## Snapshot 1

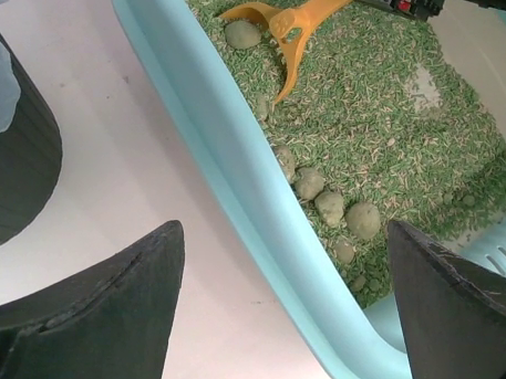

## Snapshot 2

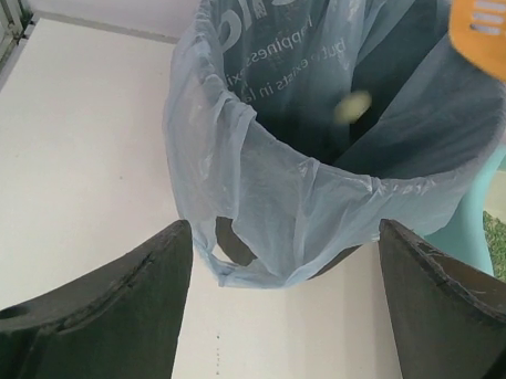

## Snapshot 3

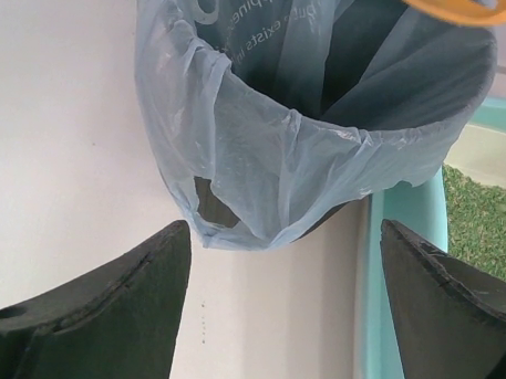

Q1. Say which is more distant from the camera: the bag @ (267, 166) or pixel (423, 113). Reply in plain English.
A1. Pixel (423, 113) is further away.

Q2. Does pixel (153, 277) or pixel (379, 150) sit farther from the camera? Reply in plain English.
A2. Pixel (379, 150) is the more distant one.

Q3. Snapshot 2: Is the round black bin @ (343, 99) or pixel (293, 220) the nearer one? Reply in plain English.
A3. Pixel (293, 220) is nearer the lens.

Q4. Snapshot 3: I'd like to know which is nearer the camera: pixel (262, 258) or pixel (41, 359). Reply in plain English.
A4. Going with pixel (41, 359).

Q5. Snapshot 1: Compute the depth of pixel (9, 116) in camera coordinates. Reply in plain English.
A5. Its depth is about 0.223 m.

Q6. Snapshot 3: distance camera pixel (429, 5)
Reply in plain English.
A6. Approximately 0.259 m.

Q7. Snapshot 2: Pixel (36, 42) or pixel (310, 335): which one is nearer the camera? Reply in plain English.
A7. The nearer one is pixel (310, 335).

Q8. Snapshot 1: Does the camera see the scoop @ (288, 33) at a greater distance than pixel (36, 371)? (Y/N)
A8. Y

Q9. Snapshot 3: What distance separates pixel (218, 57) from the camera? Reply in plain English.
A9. That's 0.234 m.

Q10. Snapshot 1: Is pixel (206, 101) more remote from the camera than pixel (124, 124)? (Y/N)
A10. N

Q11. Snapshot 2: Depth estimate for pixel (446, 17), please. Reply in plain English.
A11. Maybe 0.350 m.

